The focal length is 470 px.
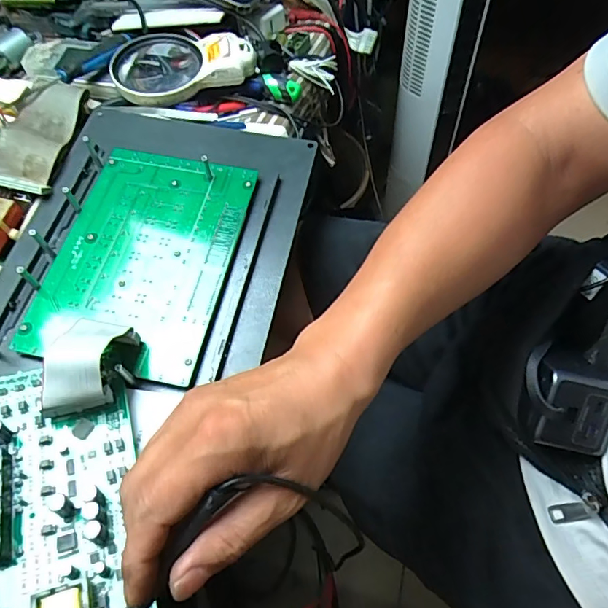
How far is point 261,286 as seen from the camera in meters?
0.38

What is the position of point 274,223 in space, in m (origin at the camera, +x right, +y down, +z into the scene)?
(-0.026, -0.070, 0.408)

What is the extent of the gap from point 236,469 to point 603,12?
155.9 cm

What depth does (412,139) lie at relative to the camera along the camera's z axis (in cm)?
93.2

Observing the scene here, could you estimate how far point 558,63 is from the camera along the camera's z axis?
4.382 ft

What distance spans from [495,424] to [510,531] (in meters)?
0.08

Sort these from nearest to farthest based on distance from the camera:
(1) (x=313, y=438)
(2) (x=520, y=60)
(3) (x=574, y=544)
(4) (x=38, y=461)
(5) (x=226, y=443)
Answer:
(5) (x=226, y=443), (1) (x=313, y=438), (4) (x=38, y=461), (3) (x=574, y=544), (2) (x=520, y=60)

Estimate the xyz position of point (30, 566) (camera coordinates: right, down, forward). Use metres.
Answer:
(-0.148, 0.143, 0.257)

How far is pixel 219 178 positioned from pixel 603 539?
40.4 centimetres

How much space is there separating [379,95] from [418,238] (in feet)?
3.17

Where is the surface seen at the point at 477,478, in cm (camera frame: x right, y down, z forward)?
(14.2, 14.3, 38.6)

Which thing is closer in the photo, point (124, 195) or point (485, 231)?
point (485, 231)

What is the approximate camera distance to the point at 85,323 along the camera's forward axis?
12.72 inches

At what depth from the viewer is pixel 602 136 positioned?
278 millimetres

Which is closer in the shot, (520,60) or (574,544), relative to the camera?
(574,544)

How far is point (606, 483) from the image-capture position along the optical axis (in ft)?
1.06

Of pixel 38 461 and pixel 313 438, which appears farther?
pixel 38 461

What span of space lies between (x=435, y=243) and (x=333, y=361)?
10.1 centimetres

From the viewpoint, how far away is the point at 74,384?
0.29m

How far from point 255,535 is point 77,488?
0.427 ft

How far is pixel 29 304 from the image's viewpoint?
1.187 feet

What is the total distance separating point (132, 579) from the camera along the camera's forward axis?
0.20 m

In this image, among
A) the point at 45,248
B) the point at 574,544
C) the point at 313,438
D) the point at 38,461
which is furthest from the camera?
the point at 45,248
